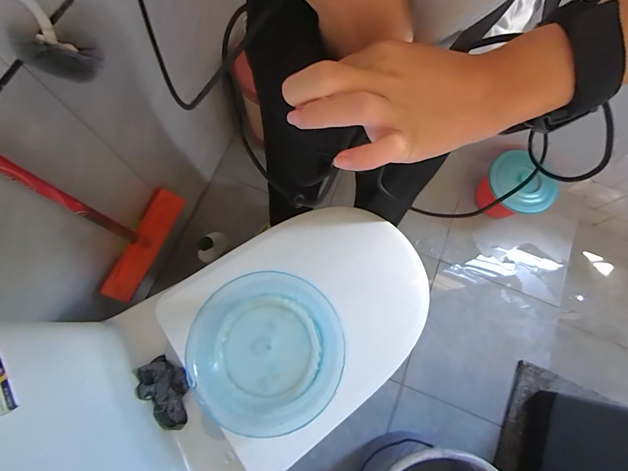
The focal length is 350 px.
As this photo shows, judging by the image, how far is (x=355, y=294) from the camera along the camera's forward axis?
681 millimetres

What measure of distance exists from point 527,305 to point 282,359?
889mm

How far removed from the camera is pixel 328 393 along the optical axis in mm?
514

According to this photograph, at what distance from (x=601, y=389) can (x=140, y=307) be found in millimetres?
1420

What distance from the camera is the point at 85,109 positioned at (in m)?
0.59

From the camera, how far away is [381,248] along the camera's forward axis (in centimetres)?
69.7

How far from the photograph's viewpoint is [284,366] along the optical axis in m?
0.59

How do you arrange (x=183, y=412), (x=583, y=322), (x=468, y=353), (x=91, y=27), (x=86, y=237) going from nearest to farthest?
(x=91, y=27)
(x=183, y=412)
(x=86, y=237)
(x=468, y=353)
(x=583, y=322)

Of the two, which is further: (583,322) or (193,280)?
(583,322)

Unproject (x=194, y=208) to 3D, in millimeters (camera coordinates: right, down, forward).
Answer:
(-396, -89, 1152)

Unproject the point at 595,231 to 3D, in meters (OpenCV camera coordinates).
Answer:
(1.119, -0.016, 1.380)

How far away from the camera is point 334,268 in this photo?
692mm

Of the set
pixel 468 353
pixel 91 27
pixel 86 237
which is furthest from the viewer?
pixel 468 353

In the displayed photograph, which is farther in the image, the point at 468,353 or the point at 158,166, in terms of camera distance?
the point at 468,353

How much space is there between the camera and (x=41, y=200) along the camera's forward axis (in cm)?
60.1

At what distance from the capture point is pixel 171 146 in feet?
2.89

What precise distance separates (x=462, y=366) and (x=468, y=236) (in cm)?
41.5

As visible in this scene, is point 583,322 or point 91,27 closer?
point 91,27

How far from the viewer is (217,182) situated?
3.808 ft

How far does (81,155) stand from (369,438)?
3.302 feet

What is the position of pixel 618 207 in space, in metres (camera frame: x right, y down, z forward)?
(1.088, -0.100, 1.238)

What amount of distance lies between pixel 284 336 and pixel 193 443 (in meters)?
0.24

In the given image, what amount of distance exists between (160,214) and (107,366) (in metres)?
0.37
